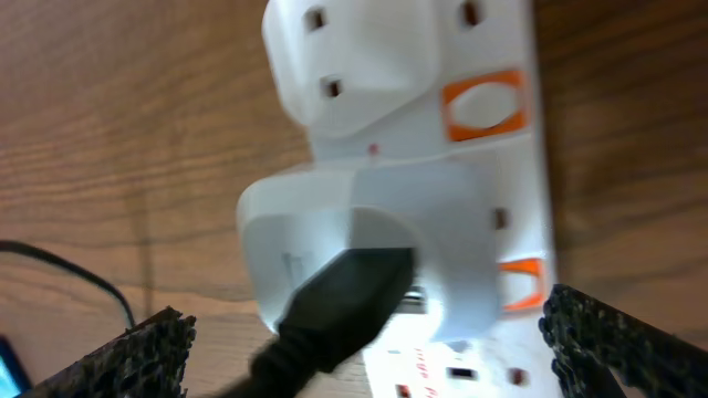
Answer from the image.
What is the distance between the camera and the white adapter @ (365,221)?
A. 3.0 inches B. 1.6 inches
A.
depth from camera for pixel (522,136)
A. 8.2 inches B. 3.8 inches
B.
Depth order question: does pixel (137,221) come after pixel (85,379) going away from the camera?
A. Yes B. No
A.
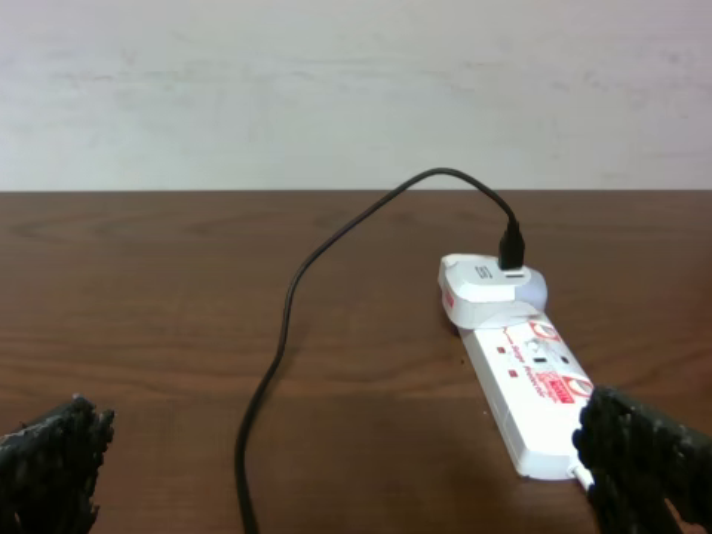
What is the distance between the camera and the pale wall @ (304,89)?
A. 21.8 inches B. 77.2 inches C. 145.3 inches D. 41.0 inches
A.
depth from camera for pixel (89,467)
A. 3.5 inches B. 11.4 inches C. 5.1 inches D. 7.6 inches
A.
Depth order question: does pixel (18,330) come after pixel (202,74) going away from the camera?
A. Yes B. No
B.
